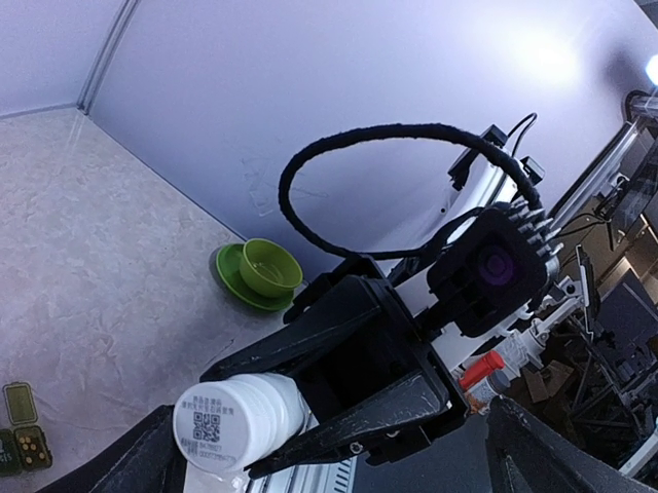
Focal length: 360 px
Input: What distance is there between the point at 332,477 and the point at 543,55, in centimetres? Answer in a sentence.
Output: The distance of the point at 332,477 from the point at 543,55 is about 78.9 cm.
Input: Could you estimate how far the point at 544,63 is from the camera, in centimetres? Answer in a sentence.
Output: In this image, the depth of the point at 544,63 is roughly 55.4 cm.
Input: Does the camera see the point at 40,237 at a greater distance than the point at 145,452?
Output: yes
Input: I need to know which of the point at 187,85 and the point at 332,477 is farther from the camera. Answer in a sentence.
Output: Of the point at 187,85 and the point at 332,477, the more distant from the viewpoint is the point at 187,85.
